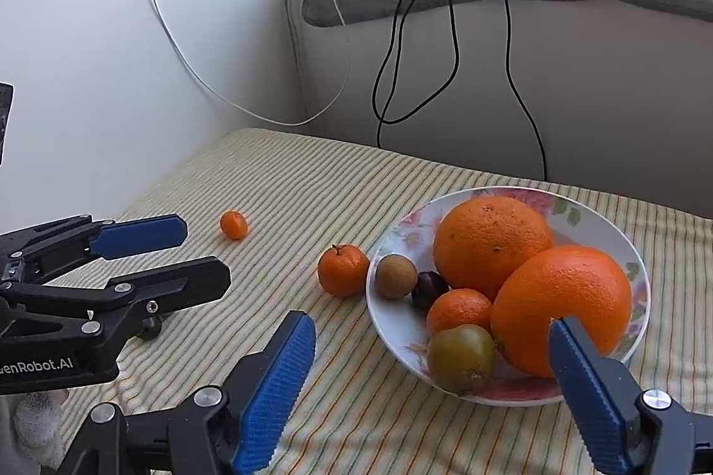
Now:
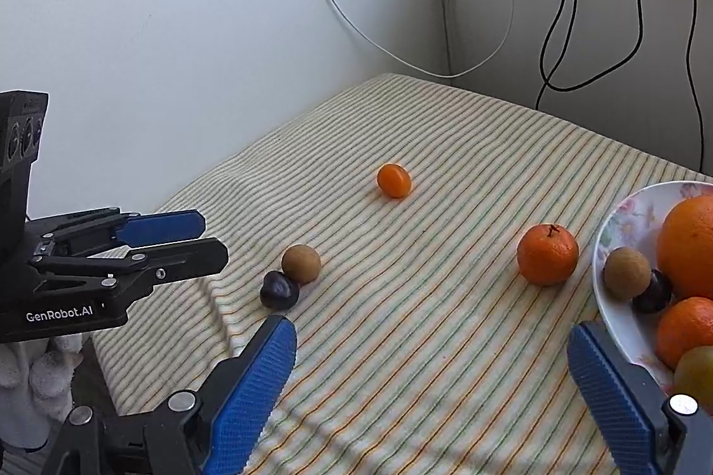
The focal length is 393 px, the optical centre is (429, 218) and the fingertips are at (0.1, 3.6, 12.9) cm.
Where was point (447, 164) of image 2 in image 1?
[279, 205]
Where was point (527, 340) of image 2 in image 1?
[327, 342]
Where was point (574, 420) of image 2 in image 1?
[364, 404]
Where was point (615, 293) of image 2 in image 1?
[385, 295]
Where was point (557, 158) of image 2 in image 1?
[373, 185]
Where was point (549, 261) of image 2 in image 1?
[337, 276]
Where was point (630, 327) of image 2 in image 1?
[404, 323]
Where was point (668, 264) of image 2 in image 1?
[438, 264]
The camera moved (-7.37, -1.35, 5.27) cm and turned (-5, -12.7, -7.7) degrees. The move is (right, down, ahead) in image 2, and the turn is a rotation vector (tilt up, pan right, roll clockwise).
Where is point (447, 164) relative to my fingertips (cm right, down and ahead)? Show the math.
In image 1: (279, 205)
Lens distortion: too large to triangulate
Depth by eye ≈ 33.1 cm
Right of the camera = (x - centre x) * depth / focal length = (447 - 429) * 33.1 / 393 = 1.5 cm
Down from the camera = (y - centre y) * depth / focal length = (164 - 218) * 33.1 / 393 = -4.5 cm
From the fingertips = (right, down, depth) - fingertips = (1.5, -4.5, 33.1) - (0.1, 3.6, 12.9) = (1.4, -8.1, 20.2) cm
Would closing now pinch that exact spot? no
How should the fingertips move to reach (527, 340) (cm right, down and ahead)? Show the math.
In image 1: (327, 342)
Lens distortion: too large to triangulate
Depth by eye ≈ 20.4 cm
Right of the camera ≈ 5.4 cm
Down from the camera ≈ 6.7 cm
From the fingertips = (right, down, depth) - fingertips = (5.4, 6.7, 20.4) - (0.1, 3.6, 12.9) = (5.3, 3.1, 7.5) cm
Would closing now pinch that exact spot? no
